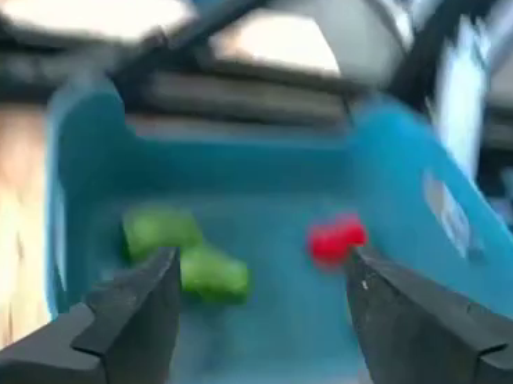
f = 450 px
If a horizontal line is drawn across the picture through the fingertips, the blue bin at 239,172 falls above it.
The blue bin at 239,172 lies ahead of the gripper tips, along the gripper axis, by 160 millimeters.
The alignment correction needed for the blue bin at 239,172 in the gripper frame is 4 millimeters left and 27 millimeters down.
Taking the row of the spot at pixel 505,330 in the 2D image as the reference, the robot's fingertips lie above it.
